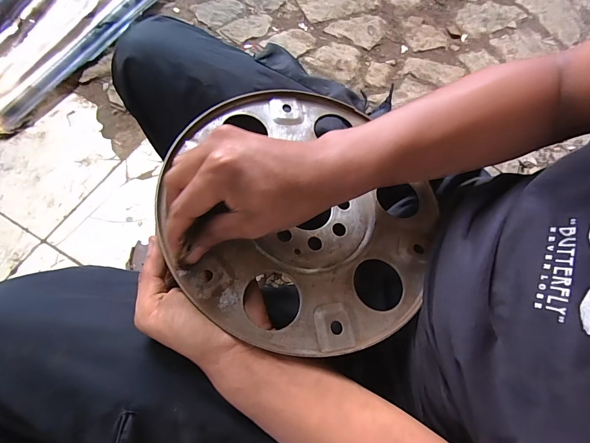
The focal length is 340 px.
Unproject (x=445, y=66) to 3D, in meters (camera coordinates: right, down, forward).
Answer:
(0.469, -0.482, 1.073)

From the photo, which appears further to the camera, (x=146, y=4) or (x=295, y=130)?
(x=146, y=4)

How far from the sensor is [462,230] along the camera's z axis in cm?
30.3

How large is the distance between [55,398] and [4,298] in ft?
0.296

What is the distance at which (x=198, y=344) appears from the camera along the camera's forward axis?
9.88 inches

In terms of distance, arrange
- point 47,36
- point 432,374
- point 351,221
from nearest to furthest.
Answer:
point 432,374, point 351,221, point 47,36

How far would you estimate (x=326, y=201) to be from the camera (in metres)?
0.262

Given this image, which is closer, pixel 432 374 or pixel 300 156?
pixel 300 156

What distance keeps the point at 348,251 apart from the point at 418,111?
137 millimetres

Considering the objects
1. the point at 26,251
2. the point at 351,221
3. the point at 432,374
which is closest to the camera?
the point at 432,374

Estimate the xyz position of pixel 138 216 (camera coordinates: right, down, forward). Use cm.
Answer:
(-38.8, -1.2, 85.3)

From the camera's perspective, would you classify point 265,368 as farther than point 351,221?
No

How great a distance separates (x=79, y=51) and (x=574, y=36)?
1586 millimetres

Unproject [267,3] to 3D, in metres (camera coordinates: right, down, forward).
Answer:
(-0.098, -0.770, 1.214)

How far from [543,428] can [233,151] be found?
0.268 metres

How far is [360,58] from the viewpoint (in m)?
1.104

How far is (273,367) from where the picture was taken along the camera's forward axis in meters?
0.264

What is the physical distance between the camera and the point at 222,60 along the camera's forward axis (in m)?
0.369

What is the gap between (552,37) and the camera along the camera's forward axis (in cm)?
112.8

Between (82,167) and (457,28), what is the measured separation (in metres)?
1.266

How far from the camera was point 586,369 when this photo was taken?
0.657 feet

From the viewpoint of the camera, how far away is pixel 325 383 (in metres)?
0.268

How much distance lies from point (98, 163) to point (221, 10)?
69.4 centimetres
